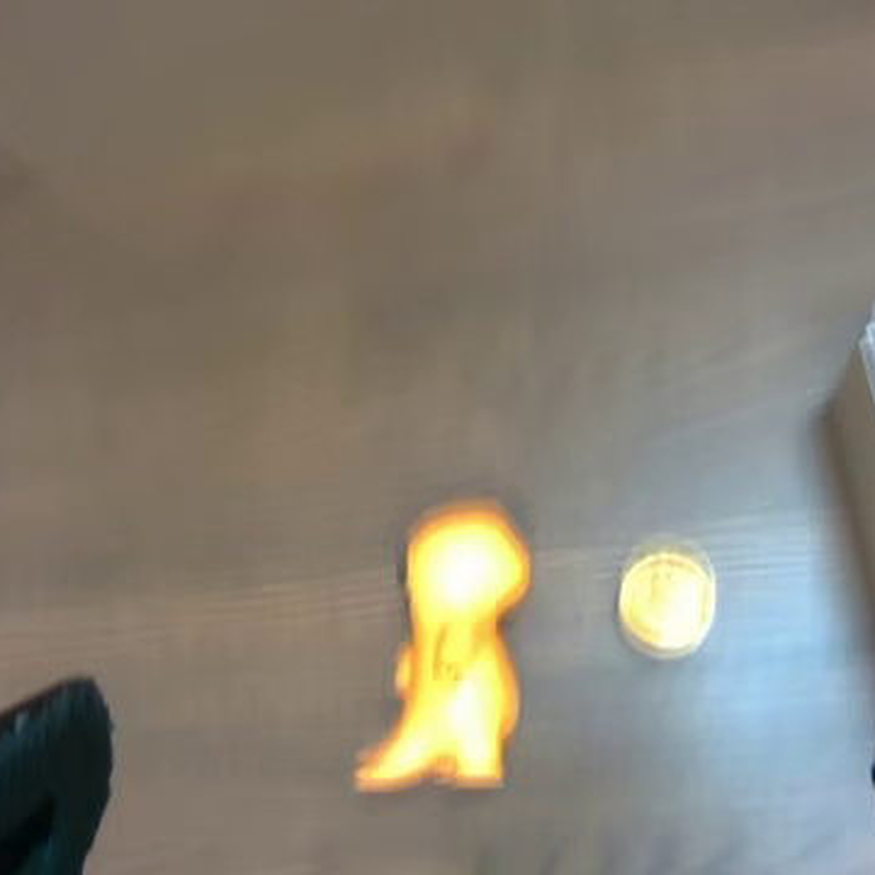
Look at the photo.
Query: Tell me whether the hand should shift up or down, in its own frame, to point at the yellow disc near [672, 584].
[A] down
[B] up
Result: A
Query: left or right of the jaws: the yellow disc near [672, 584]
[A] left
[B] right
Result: B
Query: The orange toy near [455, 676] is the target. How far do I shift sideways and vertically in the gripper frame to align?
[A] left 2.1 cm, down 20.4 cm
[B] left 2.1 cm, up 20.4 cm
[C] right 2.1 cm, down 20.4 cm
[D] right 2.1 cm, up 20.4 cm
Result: A
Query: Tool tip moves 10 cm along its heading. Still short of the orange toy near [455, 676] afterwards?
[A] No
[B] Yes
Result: B
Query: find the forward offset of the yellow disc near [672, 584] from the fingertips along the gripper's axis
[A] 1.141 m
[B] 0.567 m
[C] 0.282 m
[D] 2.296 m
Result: C
